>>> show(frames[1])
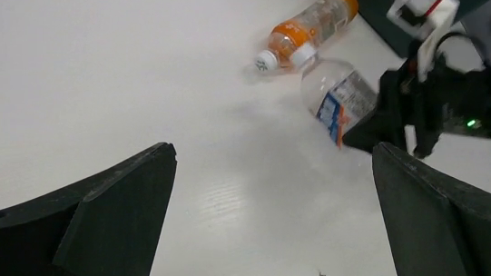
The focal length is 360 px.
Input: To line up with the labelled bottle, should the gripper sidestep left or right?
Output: right
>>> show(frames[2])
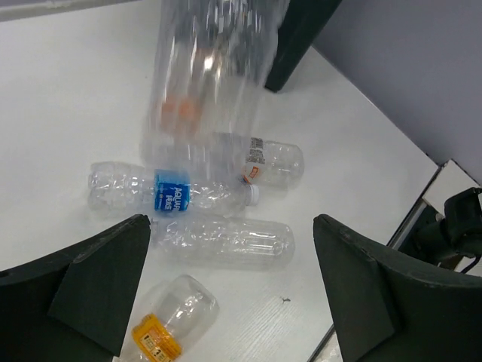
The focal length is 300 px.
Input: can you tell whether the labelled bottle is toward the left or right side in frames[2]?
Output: left
